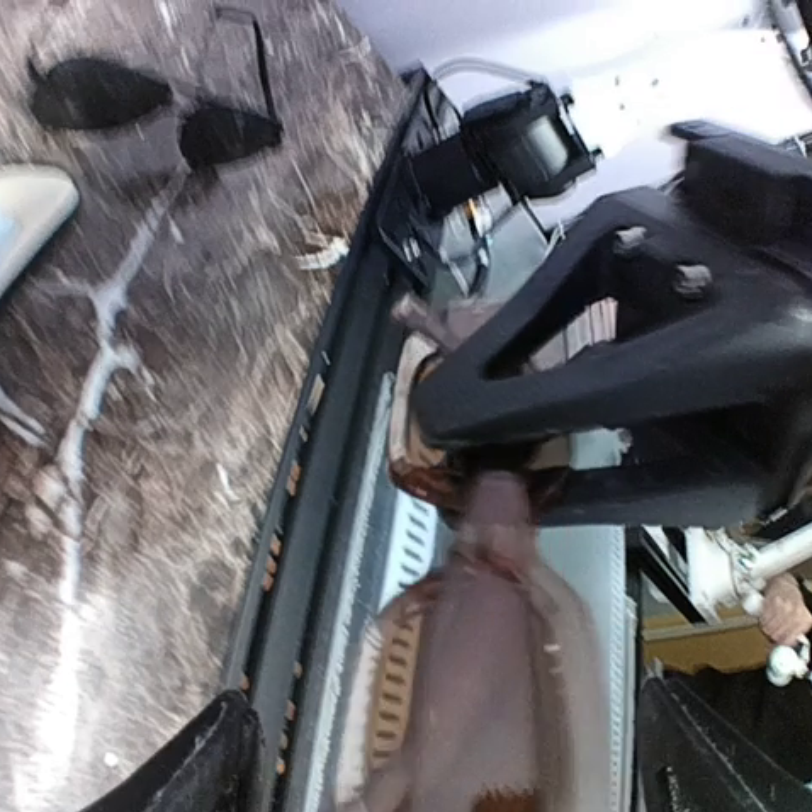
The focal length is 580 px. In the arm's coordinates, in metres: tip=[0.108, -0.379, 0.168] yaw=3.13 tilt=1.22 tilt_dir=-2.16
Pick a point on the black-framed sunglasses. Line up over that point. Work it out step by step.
Black-framed sunglasses: pixel (97, 95)
Going straight down, the gripper lands at: (95, 678)
Offset right in the image ≈ -0.083 m
Offset up in the image ≈ 0.240 m
Image right, in the arm's axes = (cos(yaw), sin(yaw)) = (cos(3.13), sin(3.13)) = (-1.000, 0.012)
Image up, in the arm's axes = (-sin(yaw), cos(yaw)) = (-0.012, -1.000)
Move = offset right × image right + offset up × image up = -0.083 × (-1.000, 0.012) + 0.240 × (-0.012, -1.000) = (0.080, -0.241) m
New position = tip + move = (0.108, -0.379) + (0.080, -0.241) = (0.188, -0.620) m
Length of the move = √(0.080² + (-0.241)²) = 0.254 m
Lined up before moving (within 0.02 m)? 0.254 ≥ 0.02, so no
